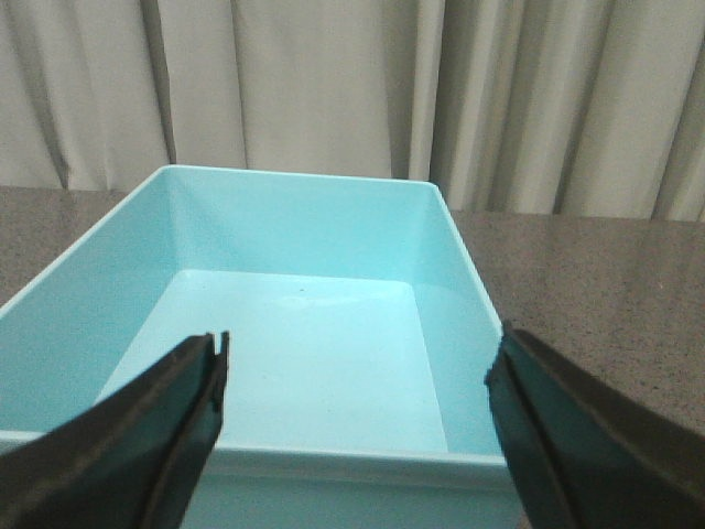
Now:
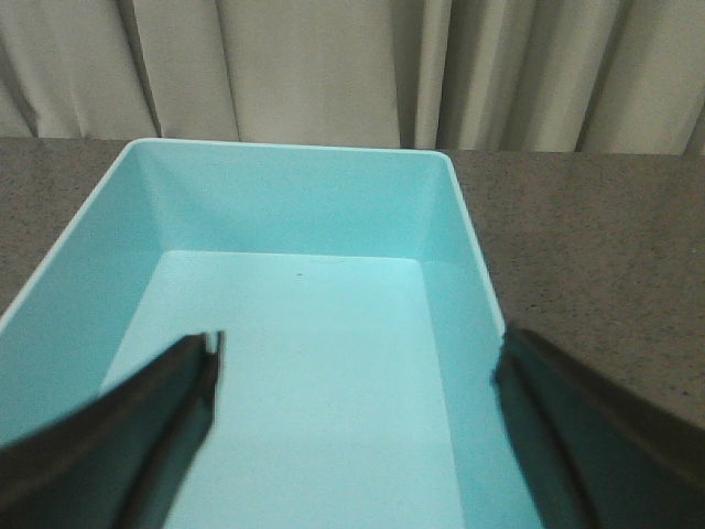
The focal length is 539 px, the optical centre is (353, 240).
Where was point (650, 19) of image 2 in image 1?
[608, 98]
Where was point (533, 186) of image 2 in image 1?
[514, 236]
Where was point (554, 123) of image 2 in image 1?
[531, 187]
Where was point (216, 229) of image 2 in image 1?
[228, 251]
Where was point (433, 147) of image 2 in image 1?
hidden
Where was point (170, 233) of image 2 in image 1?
[186, 253]
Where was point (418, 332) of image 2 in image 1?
[409, 336]
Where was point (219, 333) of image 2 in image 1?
[224, 333]
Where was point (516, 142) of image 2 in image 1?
[498, 206]
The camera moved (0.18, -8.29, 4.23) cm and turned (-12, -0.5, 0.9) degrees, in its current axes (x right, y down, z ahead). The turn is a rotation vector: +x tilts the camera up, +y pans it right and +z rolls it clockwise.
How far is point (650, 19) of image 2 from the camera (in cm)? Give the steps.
Match in image 1: (608, 98)
Lens distortion: small
Corrected for the turn = (608, 98) rotated by (12, 0.5, -0.9) degrees = (632, -37)
Shift in y = -37 - 19 = -56 px
Pixels from centre = -37 - 240 = -277 px
Depth = (focal length × move down - pixels from centre × move ahead) / shift = (539 × (-8.29) - (-277) × 4.23) / (-56) = (-4468.31 - (-1171.71)) / (-56) = -3296.6 / (-56) = 58.9 cm
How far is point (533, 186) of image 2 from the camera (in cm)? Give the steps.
Match in image 1: (514, 236)
Lens distortion: small
Corrected for the turn = (514, 236) rotated by (12, 0.5, -0.9) degrees = (522, 118)
Shift in y = 118 - 186 = -68 px
Pixels from centre = 118 - 240 = -122 px
Depth = (focal length × move down - pixels from centre × move ahead) / shift = (539 × (-8.29) - (-122) × 4.23) / (-68) = (-4468.31 - (-516.06)) / (-68) = -3952.25 / (-68) = 58.1 cm
